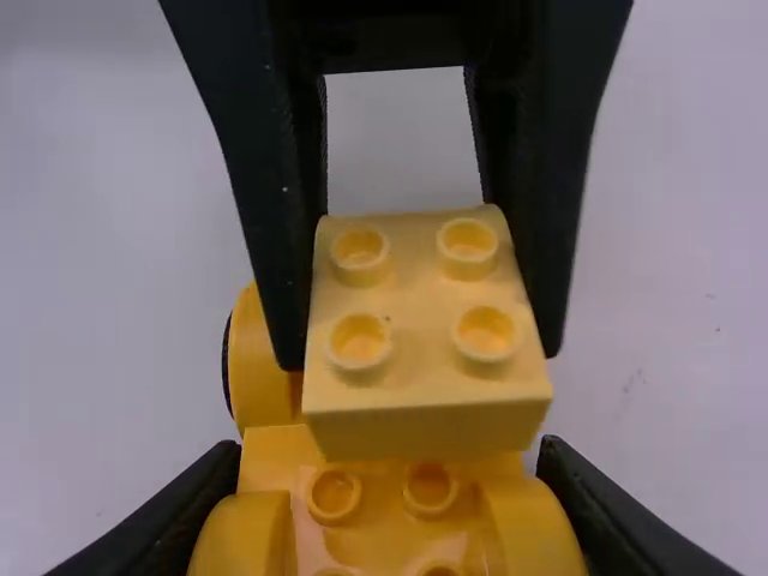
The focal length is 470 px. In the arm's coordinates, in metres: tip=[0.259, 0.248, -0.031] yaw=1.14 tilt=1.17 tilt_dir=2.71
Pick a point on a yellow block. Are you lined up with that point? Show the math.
Yellow block: pixel (425, 363)
Spot straight below the gripper: (388, 466)
Error right in the picture ≈ 0.005 m
Error up in the picture ≈ 0.000 m
Picture right, in the arm's axes = (cos(yaw), sin(yaw)) = (cos(1.14), sin(1.14)) = (0.418, 0.909)
Picture up, in the arm's axes = (-sin(yaw), cos(yaw)) = (-0.909, 0.418)
Move = error right · picture right + error up · picture up = 0.005 · (0.418, 0.909) + 0.000 · (-0.909, 0.418) = (0.002, 0.005) m
Target = tip + move = (0.259, 0.248) + (0.002, 0.005) = (0.261, 0.253) m
Distance to move = √(0.002² + 0.005²) = 0.005 m
Lined up (within 0.02 m)? 0.005 < 0.02, so yes
